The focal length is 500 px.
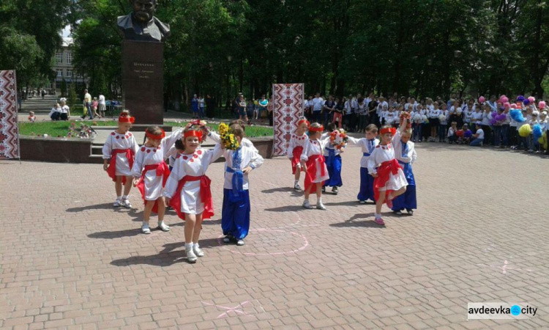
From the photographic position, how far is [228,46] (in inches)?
1339

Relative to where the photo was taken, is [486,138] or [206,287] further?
[486,138]

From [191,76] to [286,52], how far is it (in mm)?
6990

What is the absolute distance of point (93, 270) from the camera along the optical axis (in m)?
5.93

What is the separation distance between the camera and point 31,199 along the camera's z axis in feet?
31.4

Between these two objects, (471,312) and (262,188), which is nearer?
(471,312)

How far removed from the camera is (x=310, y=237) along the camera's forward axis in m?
7.49

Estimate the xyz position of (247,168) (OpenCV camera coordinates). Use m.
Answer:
(-0.39, 0.05, 6.97)

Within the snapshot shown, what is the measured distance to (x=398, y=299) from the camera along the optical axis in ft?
17.2

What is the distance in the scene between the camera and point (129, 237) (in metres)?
7.25

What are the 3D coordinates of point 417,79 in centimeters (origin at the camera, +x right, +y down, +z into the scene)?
(837, -499, 2903)

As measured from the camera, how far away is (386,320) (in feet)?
15.6

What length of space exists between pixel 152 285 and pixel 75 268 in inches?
46.0

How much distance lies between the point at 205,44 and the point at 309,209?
2637 centimetres

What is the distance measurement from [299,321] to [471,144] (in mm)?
18225

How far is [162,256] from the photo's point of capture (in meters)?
6.50

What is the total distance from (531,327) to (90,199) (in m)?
7.84

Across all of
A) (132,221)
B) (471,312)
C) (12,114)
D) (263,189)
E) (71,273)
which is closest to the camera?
(471,312)

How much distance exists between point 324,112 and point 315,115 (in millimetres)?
526

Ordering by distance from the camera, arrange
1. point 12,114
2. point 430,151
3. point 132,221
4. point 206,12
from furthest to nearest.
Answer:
point 206,12, point 430,151, point 12,114, point 132,221

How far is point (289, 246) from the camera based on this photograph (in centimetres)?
699

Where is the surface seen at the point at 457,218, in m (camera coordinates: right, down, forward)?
(3.25, 0.95, 8.84)

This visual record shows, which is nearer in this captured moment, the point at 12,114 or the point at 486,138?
the point at 12,114
